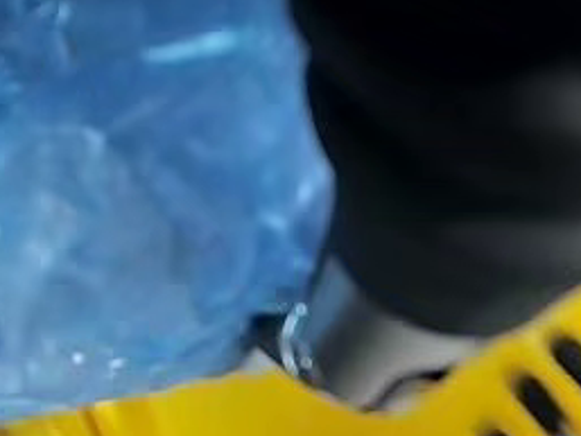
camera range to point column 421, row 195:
7 centimeters
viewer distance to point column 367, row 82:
7 centimeters
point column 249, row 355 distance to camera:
13 centimeters
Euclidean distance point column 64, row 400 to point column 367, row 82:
9 centimeters
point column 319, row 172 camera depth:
12 centimeters
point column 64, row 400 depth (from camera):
12 centimeters
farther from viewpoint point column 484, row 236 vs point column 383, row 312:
point column 383, row 312
